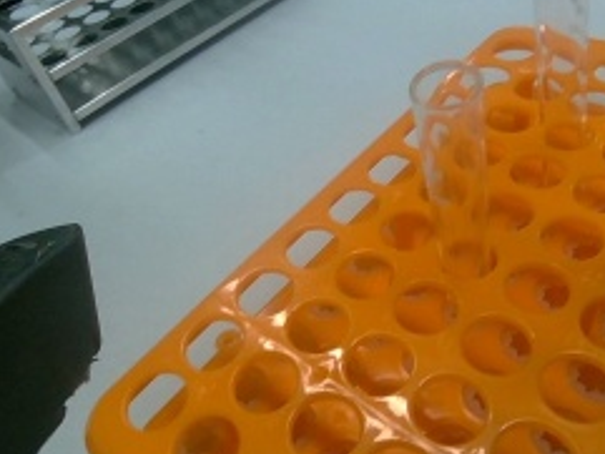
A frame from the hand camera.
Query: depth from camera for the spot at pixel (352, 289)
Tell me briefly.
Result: Close to 6.7 inches.
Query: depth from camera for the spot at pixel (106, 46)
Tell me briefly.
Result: Close to 14.0 inches.
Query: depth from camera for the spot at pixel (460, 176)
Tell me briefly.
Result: Close to 5.0 inches.
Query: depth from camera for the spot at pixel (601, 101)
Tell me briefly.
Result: Close to 7.9 inches.
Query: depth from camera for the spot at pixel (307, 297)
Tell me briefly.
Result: Close to 6.6 inches.
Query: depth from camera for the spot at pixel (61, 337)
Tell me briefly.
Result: Close to 3.1 inches.
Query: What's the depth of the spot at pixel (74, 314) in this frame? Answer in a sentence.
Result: The camera is 3.3 inches from the spot at pixel (74, 314).
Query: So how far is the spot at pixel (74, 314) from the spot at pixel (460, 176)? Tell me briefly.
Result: Straight line: 3.5 inches.
